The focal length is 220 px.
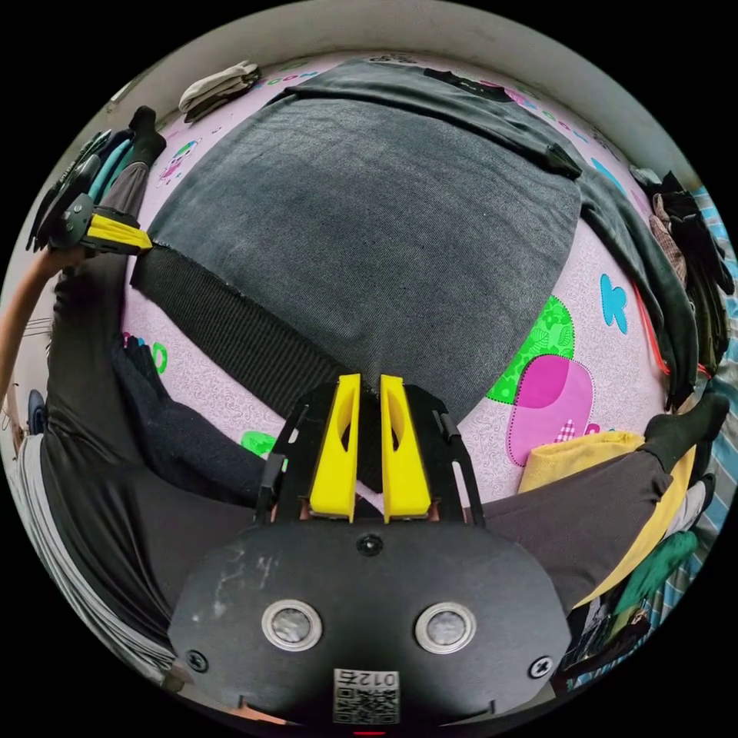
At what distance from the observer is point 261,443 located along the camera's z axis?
0.707ft

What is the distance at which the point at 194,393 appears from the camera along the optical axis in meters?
0.218

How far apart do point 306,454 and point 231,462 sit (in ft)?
0.594

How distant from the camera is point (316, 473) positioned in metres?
0.067

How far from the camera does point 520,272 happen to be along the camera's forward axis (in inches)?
7.29

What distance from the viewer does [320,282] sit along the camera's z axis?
0.198 metres

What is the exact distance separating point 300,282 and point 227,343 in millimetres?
107

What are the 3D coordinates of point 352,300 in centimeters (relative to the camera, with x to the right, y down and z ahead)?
(-1.7, -7.2, 19.7)

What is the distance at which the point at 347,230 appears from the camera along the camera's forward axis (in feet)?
0.635

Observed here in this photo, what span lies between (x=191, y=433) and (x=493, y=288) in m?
0.358

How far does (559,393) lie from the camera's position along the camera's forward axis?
0.657 feet

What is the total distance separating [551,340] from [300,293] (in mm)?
283

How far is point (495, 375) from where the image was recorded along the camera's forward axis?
0.192m

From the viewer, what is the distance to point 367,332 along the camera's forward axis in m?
0.198

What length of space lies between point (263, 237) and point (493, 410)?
31.7cm

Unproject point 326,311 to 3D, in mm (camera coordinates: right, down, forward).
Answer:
(-43, -62, 199)

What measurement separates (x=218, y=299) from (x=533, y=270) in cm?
36.0

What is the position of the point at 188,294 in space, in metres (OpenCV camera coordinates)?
(-0.236, -0.107, 0.209)
